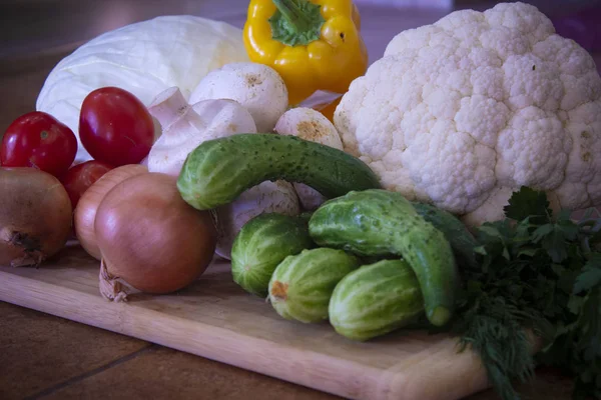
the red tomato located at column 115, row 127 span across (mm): 50
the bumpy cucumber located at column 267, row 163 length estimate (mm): 108
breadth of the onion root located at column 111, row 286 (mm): 13
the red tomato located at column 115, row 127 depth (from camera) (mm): 786
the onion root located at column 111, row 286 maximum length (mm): 26
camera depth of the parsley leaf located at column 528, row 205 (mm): 652
